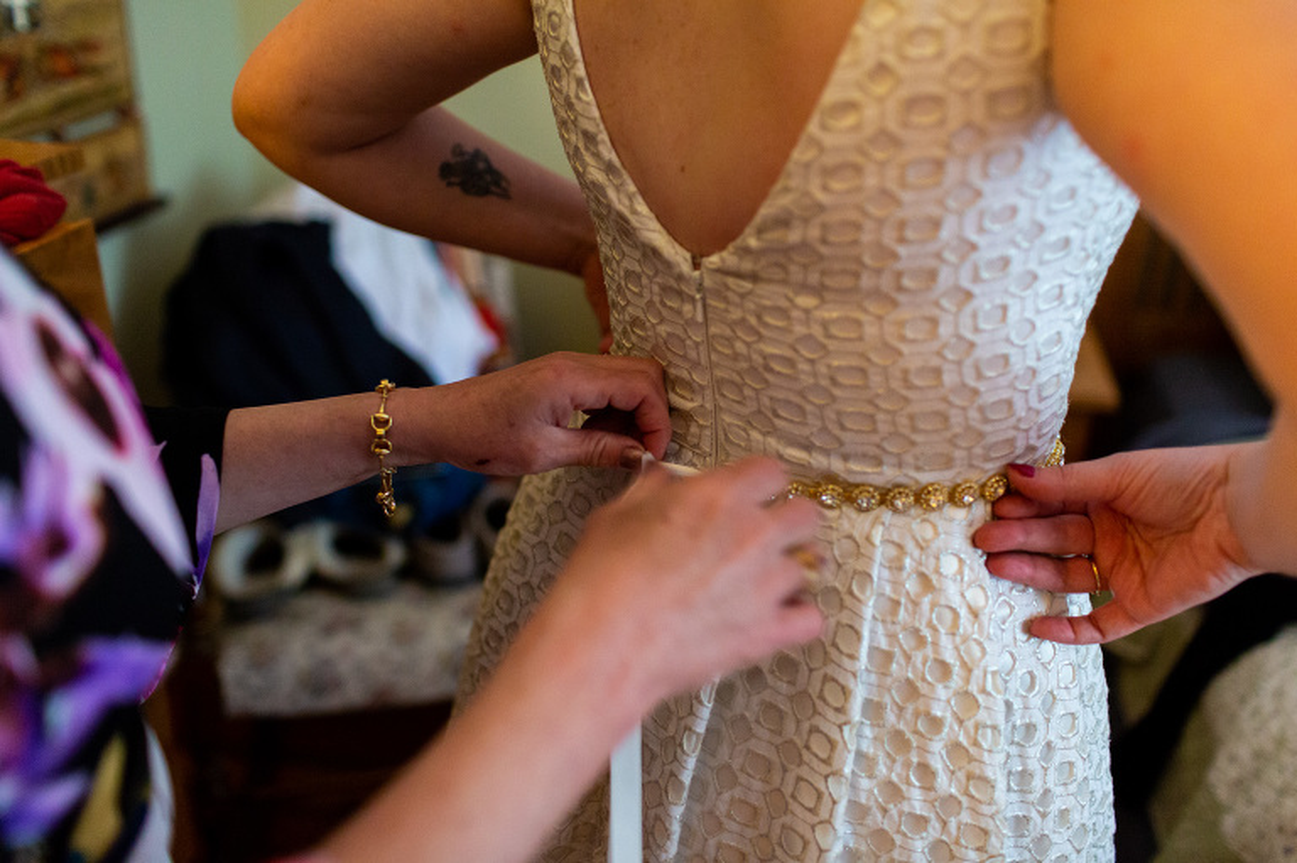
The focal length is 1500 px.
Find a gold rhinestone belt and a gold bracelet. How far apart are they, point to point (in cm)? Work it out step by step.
Gold rhinestone belt: pixel (907, 493), depth: about 69.1 cm
Gold bracelet: pixel (384, 448), depth: about 79.9 cm
Offset in the image plane: about 26.1 cm
Depth offset = 79.9 - 69.1 = 10.8 cm
Total distance = sqrt(offset in the image plane^2 + depth offset^2) = sqrt(26.1^2 + 10.8^2) = 28.2 cm
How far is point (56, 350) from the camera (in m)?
0.565
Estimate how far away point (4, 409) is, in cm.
54.2
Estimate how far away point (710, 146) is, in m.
0.663
